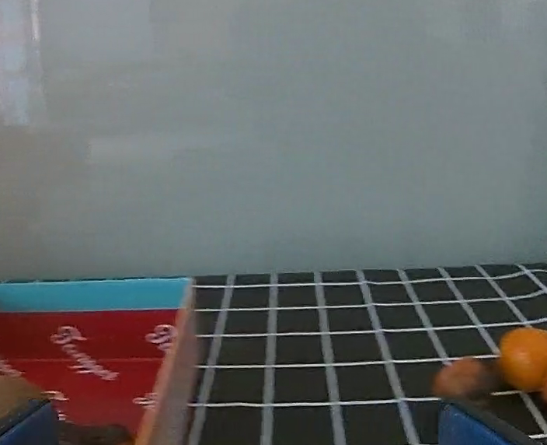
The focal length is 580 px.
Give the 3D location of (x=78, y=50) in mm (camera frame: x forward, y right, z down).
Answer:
(513, -183, -164)

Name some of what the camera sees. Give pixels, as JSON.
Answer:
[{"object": "red box", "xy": [173, 388]}]

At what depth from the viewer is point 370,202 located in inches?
20.86

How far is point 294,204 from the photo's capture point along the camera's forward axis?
53.4 cm

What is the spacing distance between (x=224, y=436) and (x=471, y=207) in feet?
1.122

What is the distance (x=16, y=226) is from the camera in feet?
1.815

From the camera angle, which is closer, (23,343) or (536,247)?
(23,343)

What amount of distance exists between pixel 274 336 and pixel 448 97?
0.888 feet

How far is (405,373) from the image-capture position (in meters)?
0.343

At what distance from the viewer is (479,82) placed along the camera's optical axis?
50.1 centimetres

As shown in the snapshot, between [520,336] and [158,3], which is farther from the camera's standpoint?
[158,3]

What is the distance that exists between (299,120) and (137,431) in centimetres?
32.0

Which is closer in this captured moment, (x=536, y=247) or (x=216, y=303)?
(x=216, y=303)

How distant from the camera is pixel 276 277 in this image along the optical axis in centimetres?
51.5

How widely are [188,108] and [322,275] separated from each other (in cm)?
19.3

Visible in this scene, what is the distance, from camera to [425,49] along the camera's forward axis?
1.633ft

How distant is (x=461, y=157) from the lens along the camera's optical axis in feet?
1.696

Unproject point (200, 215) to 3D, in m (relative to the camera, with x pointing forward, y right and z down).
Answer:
(0.541, -0.068, -0.007)
